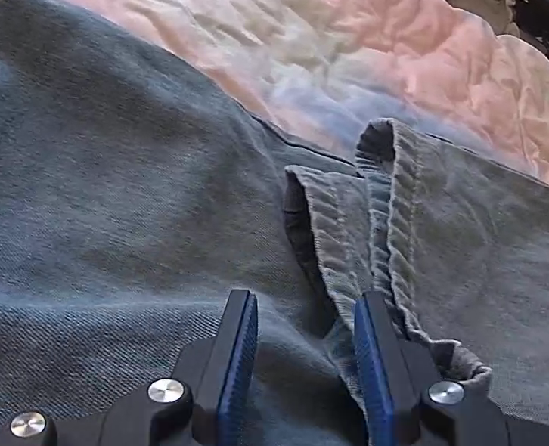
Locate any stitched leg hems with one point.
(379, 185)
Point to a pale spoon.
not in the image
Range to pixel (134, 131)? Give it in centimeters.
approximately 19.3 cm
